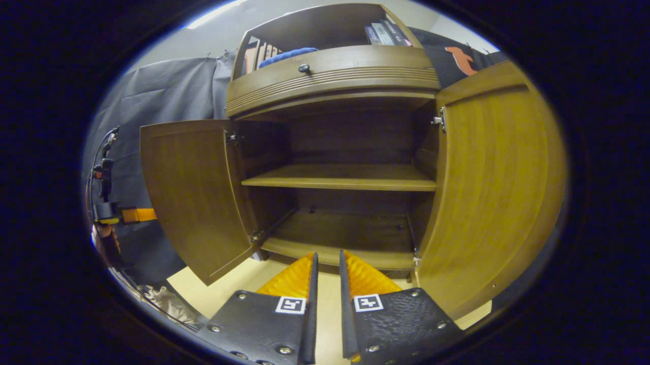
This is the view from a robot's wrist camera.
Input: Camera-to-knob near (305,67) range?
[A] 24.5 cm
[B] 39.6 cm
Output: A
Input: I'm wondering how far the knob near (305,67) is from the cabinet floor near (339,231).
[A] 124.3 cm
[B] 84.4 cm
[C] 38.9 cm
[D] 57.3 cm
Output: D
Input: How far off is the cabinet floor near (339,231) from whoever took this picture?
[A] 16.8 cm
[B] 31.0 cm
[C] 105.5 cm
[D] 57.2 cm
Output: D
